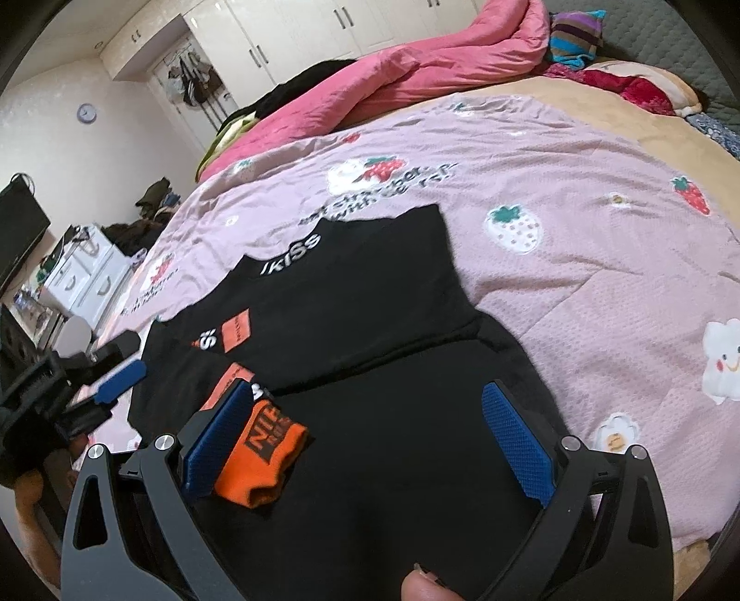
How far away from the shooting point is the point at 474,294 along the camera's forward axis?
0.22 m

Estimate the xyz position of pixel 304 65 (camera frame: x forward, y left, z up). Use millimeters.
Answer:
(1764, 550, 2066)

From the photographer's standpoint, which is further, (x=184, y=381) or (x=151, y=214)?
(x=151, y=214)

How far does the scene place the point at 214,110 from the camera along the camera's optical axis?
2.29m

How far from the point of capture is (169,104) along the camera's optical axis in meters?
2.05

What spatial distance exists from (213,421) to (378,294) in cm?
18.9

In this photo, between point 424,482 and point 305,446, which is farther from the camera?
point 305,446

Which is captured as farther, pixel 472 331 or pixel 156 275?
pixel 156 275

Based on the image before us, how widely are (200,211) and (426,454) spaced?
78.1cm

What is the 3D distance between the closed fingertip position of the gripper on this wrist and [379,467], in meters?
0.07

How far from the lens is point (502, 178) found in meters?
0.30

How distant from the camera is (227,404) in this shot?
89mm

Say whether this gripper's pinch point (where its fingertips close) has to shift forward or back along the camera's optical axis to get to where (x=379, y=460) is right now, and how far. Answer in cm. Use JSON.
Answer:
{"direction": "forward", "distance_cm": 3.0}

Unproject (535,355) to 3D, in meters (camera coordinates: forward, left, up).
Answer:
(0.167, -0.114, -0.035)

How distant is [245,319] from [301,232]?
0.539ft

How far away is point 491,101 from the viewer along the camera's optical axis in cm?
49.0

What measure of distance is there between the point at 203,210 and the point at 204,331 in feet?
1.63

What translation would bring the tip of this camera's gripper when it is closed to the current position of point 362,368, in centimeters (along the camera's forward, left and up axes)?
(8.2, 0.5, -1.2)

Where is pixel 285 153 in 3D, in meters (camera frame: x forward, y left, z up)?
(0.656, 0.219, 0.400)

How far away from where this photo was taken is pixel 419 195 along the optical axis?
34.6 cm

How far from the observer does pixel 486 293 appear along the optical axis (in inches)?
8.59

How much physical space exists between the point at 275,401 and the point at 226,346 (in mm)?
118

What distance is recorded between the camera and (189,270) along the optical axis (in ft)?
1.56

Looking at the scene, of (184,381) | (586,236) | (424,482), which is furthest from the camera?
(184,381)

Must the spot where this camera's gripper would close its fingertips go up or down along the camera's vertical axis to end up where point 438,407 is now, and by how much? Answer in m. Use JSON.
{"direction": "down", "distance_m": 0.029}

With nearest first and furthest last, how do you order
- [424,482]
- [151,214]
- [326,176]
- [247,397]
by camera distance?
[247,397]
[424,482]
[326,176]
[151,214]

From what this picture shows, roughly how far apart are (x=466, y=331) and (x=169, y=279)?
0.61 m
